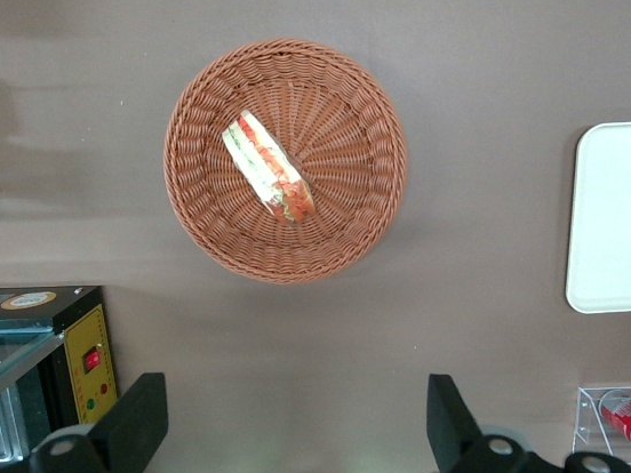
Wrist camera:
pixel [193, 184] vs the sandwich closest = The sandwich.
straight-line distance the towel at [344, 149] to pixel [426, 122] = Not in view.
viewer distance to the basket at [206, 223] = 57.6 centimetres.
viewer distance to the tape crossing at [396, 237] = Tape crossing not visible.
